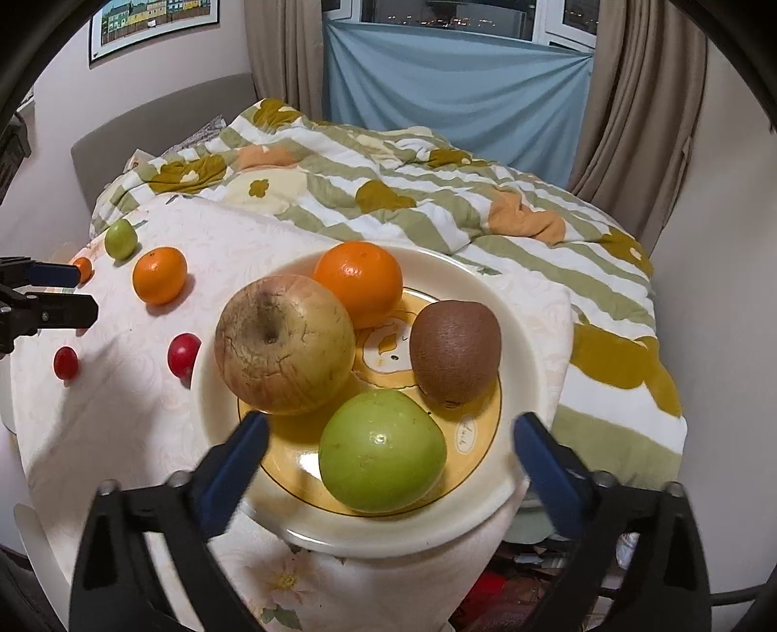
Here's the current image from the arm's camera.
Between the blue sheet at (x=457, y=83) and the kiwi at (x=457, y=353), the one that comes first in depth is the kiwi.
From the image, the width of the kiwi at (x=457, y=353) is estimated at 0.050 m.
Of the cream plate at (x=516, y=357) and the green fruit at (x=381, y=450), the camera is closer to the green fruit.
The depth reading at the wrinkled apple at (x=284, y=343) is 0.122 m.
